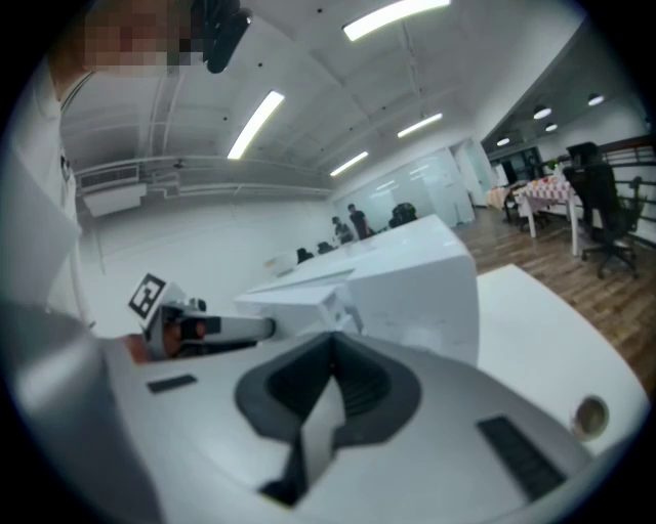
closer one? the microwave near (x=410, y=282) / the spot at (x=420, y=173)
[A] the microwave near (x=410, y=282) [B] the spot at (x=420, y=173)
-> A
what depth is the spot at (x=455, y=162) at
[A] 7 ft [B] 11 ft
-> B
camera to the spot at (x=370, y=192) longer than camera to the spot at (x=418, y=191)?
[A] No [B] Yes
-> B
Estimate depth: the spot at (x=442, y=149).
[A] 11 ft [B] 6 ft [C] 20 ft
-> A
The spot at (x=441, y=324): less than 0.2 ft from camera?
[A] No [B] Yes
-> A
